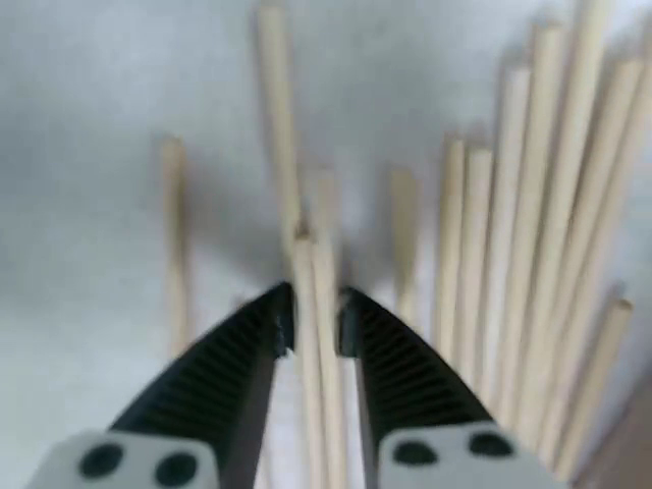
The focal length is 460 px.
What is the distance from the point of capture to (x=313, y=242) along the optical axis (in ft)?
0.43

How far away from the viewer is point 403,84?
0.378ft

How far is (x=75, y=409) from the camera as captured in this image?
151 millimetres

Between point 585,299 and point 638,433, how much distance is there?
5.2cm

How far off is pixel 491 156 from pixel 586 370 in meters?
0.08

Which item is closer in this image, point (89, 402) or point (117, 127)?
point (117, 127)

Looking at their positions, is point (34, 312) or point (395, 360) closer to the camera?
point (395, 360)

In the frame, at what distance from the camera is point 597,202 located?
0.13 metres

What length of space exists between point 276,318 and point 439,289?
0.169 ft

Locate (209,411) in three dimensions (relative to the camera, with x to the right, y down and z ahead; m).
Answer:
(-0.022, 0.034, 0.089)

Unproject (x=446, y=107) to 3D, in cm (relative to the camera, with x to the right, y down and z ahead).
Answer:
(3.2, -3.3, 11.8)

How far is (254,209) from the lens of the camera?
4.99 inches

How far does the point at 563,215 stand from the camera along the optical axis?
130mm

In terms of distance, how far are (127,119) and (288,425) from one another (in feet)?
0.36

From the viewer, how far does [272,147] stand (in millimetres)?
120

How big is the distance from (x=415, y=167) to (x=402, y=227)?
0.02 m

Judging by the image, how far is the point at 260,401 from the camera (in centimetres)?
10.5

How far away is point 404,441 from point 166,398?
0.153 feet

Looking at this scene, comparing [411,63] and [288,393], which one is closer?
[411,63]

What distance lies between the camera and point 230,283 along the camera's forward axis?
0.14 meters

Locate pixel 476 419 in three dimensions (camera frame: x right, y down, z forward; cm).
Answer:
(2.9, 3.4, 8.6)
